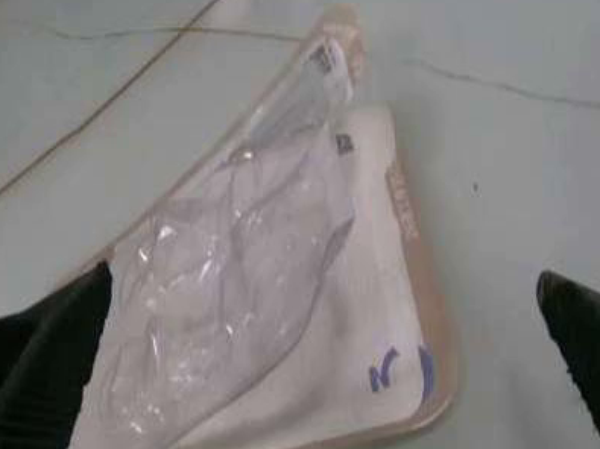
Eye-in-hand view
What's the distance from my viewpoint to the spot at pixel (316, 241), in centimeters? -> 18.7 cm
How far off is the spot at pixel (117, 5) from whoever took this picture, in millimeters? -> 373 mm
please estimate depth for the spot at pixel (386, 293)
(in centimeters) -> 16.5 cm
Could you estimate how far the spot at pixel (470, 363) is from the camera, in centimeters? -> 14.3 cm
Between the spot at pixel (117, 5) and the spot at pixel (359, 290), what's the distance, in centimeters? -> 29.5 cm
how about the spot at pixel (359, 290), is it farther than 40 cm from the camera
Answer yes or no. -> no
